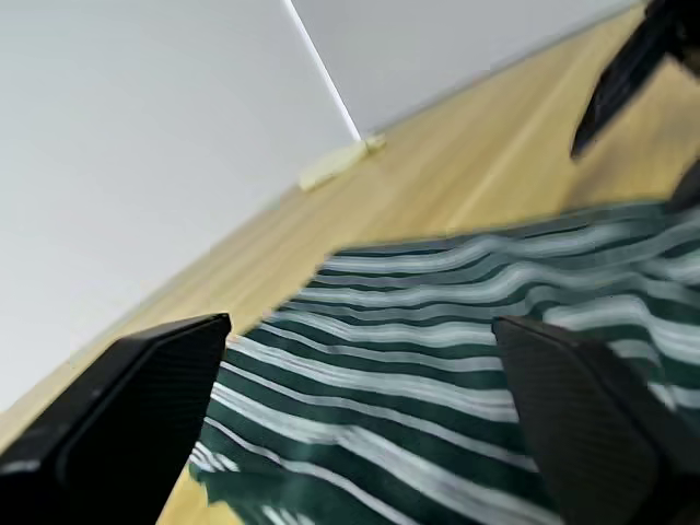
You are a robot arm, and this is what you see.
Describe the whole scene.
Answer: A dark green fabric with white stripes lies rumpled on a light wooden surface, with plain pale walls behind it. Black gripper fingers reach in from the lower left and lower right, and more dark parts show at the upper right. A small pale object sits near where the walls meet.
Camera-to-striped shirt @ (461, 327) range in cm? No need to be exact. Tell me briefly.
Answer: The camera is 18 centimeters from the striped shirt @ (461, 327).
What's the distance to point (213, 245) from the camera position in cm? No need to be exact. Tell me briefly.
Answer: Depth: 75 centimeters.
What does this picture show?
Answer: A tilted close-up view, framed by black gripper fingers, of a green and white striped fabric on a light wooden surface.
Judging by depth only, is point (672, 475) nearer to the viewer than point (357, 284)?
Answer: Yes
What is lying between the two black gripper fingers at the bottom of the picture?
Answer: A green and white striped cloth
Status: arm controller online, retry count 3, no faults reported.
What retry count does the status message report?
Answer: The retry count is 3.
